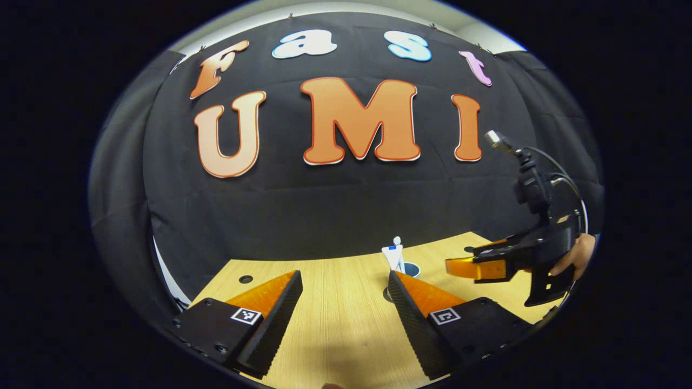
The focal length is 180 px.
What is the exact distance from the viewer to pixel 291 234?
0.598 metres

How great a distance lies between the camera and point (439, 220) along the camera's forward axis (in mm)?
652

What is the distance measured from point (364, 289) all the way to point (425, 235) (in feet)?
1.233

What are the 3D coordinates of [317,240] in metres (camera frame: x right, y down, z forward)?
(-0.102, 0.176, 0.615)

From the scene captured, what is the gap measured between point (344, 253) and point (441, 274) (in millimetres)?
382

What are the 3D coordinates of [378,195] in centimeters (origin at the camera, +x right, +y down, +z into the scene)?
(11.3, -1.1, 57.9)

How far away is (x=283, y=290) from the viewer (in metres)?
0.108

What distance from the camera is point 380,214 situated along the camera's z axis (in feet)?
1.984

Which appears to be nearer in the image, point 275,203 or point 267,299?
point 267,299

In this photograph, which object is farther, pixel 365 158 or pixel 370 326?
pixel 365 158

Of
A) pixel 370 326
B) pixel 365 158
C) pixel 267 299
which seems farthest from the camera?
pixel 365 158

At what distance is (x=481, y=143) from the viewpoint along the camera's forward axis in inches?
21.76

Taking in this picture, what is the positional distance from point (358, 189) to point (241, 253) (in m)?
0.572

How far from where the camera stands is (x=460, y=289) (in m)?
0.374

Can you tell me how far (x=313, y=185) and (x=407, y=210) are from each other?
0.358 meters

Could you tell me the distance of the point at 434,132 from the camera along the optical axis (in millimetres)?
525

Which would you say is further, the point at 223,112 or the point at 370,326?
the point at 223,112

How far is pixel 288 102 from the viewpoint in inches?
17.64

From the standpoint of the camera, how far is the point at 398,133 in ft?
1.671

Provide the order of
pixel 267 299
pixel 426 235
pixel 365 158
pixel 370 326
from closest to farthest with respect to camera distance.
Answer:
pixel 267 299 → pixel 370 326 → pixel 365 158 → pixel 426 235

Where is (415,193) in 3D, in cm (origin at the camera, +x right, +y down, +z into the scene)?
(25.8, -2.0, 59.4)

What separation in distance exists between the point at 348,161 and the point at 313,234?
0.313 m

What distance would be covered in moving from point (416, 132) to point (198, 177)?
82.6 cm
